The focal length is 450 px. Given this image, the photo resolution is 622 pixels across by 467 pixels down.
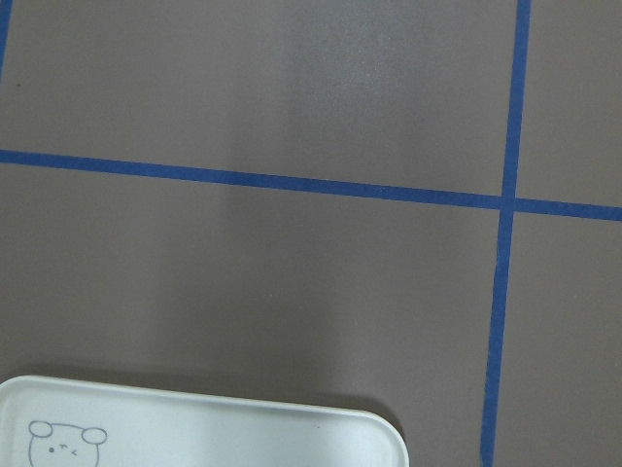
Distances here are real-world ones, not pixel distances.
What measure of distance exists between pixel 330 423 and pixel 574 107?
0.965 ft

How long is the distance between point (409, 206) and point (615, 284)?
15.9 cm

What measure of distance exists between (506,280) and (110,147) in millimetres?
315

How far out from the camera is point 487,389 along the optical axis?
1.068ft

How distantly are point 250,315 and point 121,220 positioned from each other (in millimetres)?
122

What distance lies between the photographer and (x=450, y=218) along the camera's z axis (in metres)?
0.332

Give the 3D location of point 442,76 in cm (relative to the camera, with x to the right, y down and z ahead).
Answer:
(9.9, -11.7, 33.7)

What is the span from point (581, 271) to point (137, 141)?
1.134 ft

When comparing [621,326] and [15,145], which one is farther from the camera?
[15,145]

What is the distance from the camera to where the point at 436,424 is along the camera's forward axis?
32.6 cm

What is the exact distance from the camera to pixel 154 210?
0.342 meters

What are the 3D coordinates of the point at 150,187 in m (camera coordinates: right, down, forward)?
(-0.123, -0.034, 0.343)

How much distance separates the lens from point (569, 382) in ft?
1.060

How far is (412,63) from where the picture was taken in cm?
33.9

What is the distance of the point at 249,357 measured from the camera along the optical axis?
334mm

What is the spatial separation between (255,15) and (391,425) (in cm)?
32.1

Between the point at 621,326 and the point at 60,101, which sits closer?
the point at 621,326

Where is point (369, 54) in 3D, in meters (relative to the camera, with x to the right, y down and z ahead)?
(0.045, -0.134, 0.341)

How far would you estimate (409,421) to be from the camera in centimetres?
32.7

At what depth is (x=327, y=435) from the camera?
32.4cm
